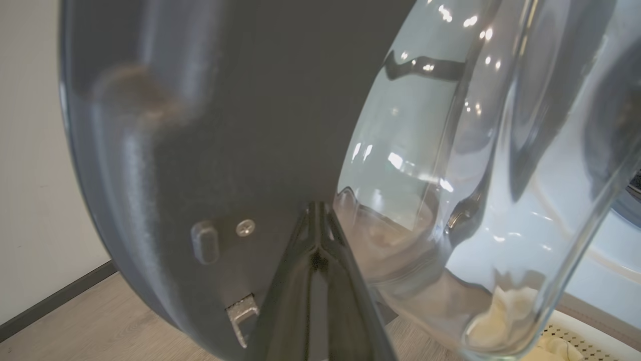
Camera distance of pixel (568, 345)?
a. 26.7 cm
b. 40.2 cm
b
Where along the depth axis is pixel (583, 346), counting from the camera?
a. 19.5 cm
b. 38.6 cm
b
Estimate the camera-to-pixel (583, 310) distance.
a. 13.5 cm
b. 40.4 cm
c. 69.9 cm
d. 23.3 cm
b
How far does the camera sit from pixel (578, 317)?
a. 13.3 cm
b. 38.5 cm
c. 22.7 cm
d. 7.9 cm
b
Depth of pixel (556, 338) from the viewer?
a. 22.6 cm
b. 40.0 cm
b
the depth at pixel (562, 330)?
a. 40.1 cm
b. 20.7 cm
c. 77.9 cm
a
